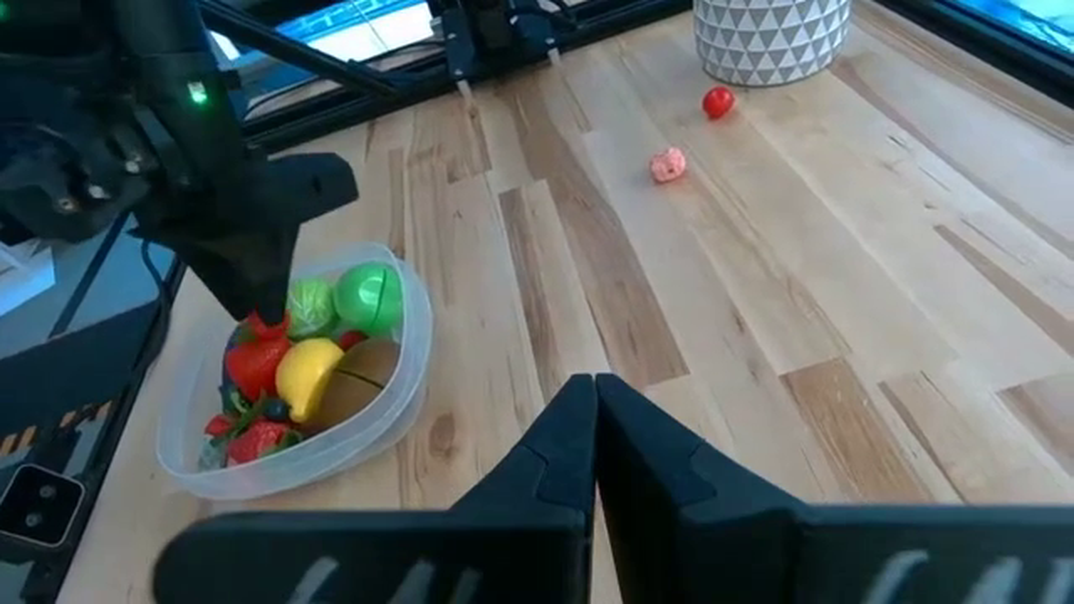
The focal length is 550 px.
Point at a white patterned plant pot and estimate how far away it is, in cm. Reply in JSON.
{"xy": [769, 41], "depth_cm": 45.9}
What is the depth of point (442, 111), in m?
0.620
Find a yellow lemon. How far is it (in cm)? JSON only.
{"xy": [304, 371], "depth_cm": 32.9}
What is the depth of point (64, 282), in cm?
57.0
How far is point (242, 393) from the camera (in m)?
0.343
